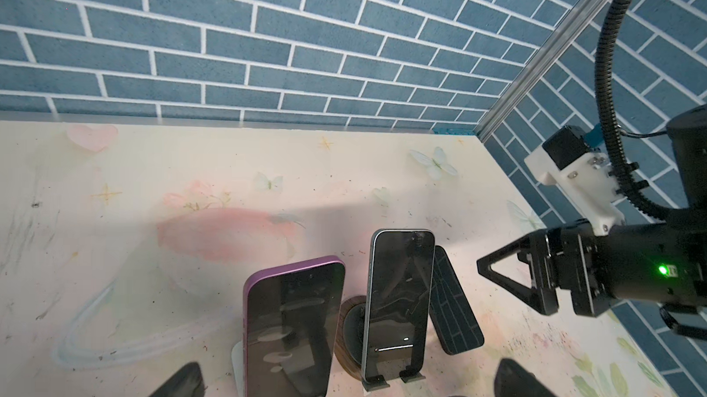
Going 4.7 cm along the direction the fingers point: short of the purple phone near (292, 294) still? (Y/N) Y.
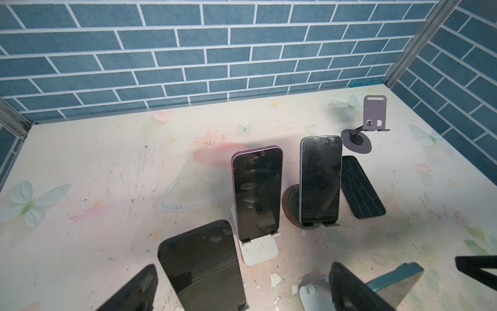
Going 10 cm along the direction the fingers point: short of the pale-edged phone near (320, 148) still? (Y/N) Y.
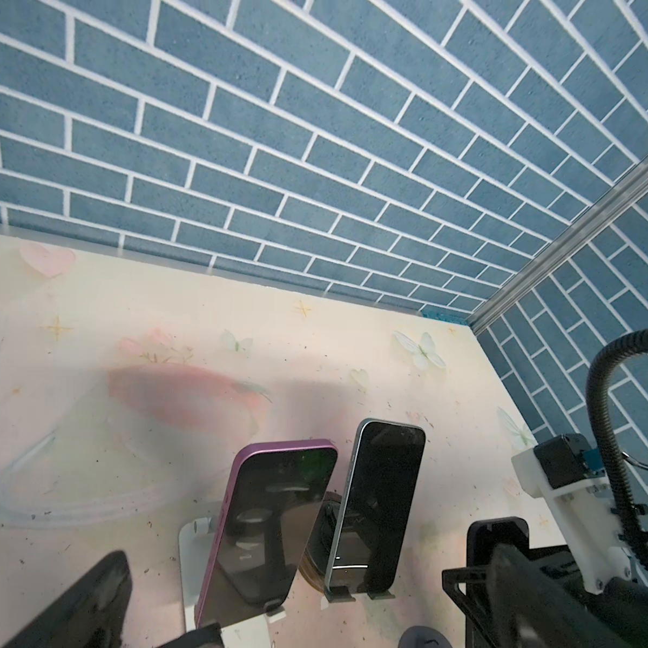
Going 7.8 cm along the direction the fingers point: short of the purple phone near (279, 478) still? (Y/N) Y.
